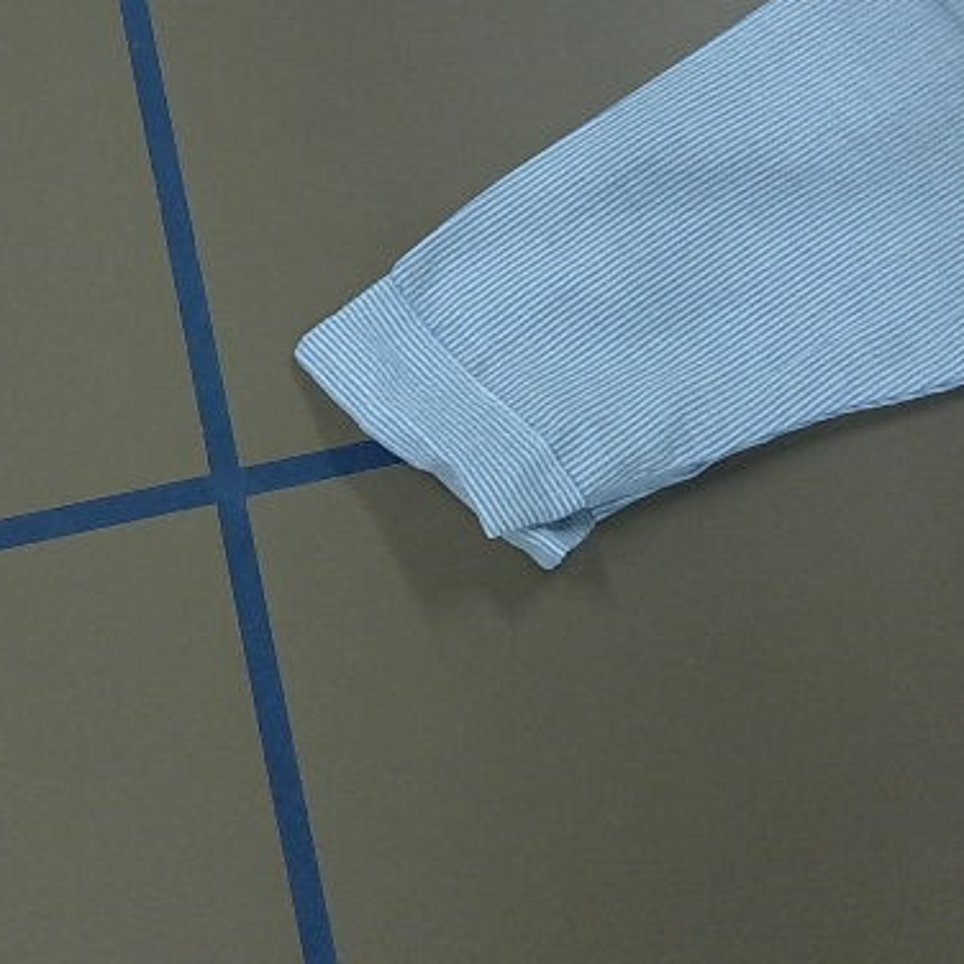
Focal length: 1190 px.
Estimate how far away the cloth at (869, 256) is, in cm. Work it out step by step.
Real size ≈ 15.2 cm
Edge pixels: (733, 30), (948, 388)
Size in pixels = sqrt((948 - 733)^2 + (388 - 30)^2) = 418 px
Depth = focal length * real size / size in pixels = 1190 * 15.2 / 418 = 43.3 cm
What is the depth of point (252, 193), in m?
0.42
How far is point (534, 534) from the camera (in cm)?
38.8
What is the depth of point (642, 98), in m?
0.44
